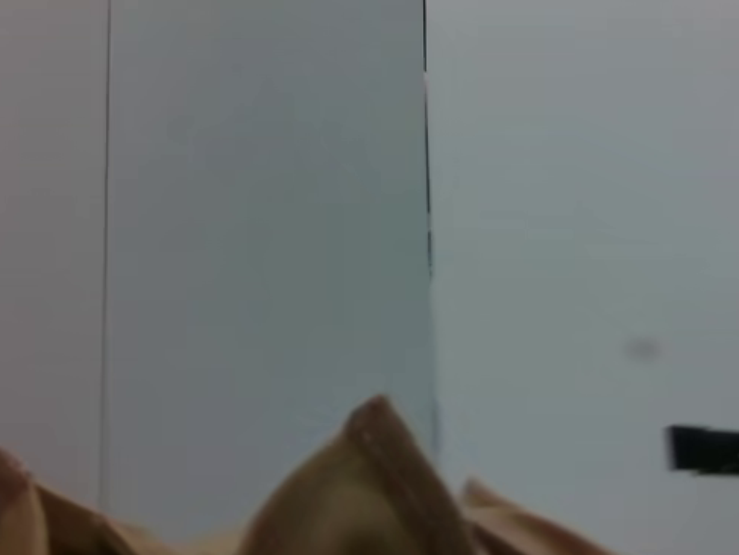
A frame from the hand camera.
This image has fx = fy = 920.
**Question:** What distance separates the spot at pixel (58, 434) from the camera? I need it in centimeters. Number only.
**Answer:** 50.7

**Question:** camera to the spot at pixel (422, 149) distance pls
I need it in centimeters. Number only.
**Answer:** 82.2

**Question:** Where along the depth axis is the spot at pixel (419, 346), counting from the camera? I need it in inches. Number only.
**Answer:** 31.0

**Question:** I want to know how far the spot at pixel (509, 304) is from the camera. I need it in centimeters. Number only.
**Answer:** 79.3

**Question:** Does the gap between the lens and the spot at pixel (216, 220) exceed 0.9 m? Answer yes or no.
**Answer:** No.

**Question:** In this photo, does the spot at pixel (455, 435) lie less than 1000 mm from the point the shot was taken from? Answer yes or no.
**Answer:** Yes.

